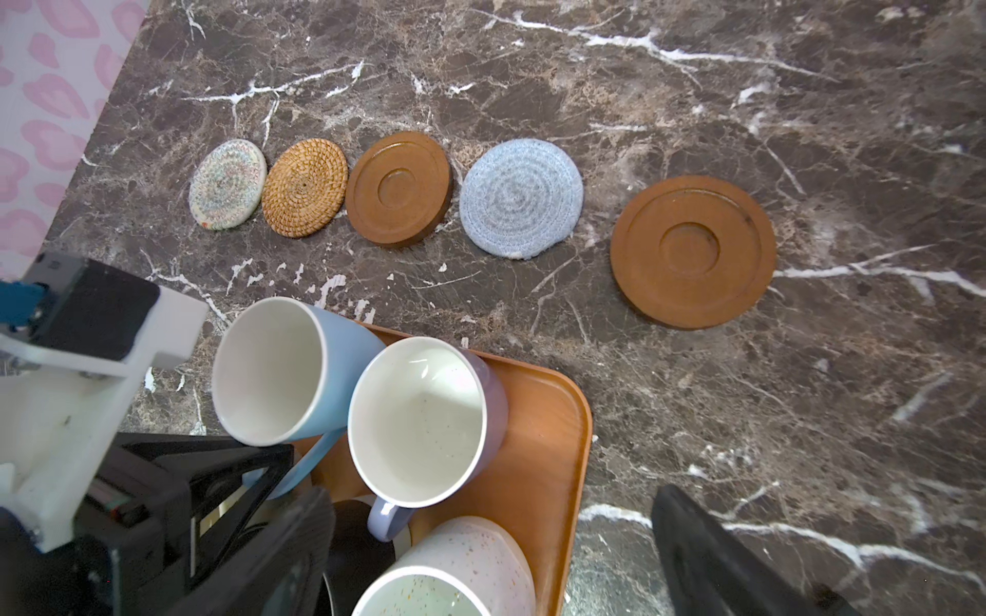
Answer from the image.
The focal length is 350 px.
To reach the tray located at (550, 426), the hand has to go right.
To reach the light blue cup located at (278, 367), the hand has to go left.
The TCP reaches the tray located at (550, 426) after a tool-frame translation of 4.7 cm right, 10.2 cm down and 13.1 cm forward.
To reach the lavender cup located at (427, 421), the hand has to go left.
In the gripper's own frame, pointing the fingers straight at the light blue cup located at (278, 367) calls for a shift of 14.5 cm left and 5.6 cm down.
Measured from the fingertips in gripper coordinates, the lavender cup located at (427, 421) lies 4.8 cm left, 11.3 cm down and 14.8 cm forward.
